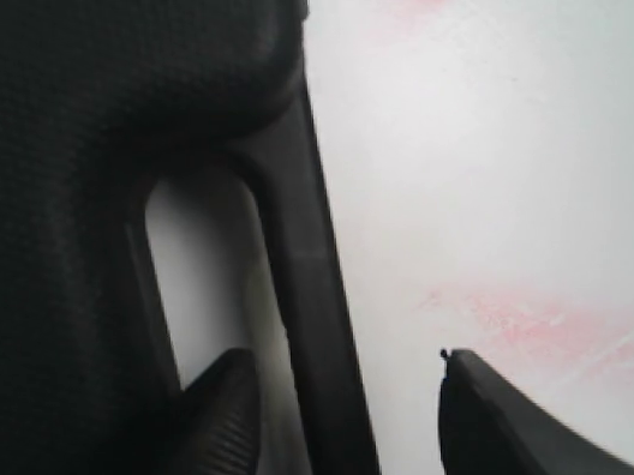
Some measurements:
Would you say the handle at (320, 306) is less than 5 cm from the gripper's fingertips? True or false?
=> true
